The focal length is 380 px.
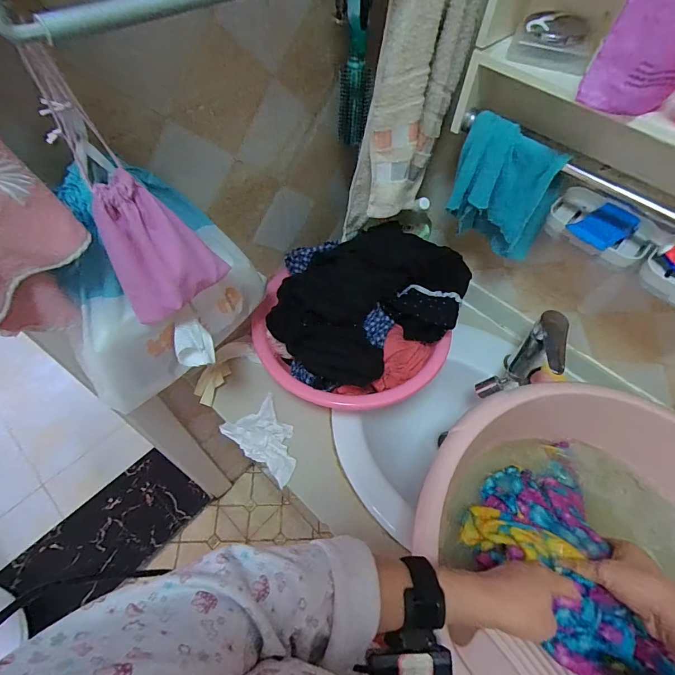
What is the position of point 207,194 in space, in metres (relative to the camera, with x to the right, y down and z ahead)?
(-0.174, -0.192, 0.513)

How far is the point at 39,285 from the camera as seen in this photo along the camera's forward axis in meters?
0.351

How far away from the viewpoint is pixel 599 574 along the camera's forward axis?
1.300 ft

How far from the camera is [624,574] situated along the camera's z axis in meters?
0.382

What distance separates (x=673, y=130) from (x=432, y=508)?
46.6 cm

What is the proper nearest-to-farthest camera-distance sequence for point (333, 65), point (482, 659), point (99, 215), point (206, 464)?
1. point (99, 215)
2. point (482, 659)
3. point (333, 65)
4. point (206, 464)

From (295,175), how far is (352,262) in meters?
0.173

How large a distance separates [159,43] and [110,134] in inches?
3.73

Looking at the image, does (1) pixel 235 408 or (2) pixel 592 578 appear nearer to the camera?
(2) pixel 592 578

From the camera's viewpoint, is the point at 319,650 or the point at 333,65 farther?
the point at 333,65

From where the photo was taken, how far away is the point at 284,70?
19.32 inches

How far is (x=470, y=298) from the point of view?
83.3 cm

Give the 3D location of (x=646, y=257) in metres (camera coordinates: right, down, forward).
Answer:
(0.396, -0.103, 0.492)

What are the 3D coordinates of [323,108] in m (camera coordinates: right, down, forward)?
(-0.020, -0.340, 0.571)

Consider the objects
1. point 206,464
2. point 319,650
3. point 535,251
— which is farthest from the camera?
point 206,464

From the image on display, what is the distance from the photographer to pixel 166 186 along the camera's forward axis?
0.389m

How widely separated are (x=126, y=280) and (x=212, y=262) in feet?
0.274

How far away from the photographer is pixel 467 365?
0.821 m

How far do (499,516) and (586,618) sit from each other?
0.132 m

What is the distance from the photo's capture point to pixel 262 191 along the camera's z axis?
58.8 centimetres

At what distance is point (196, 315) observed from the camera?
0.473 m

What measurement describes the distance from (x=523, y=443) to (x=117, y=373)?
578mm

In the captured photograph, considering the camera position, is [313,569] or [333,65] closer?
[313,569]
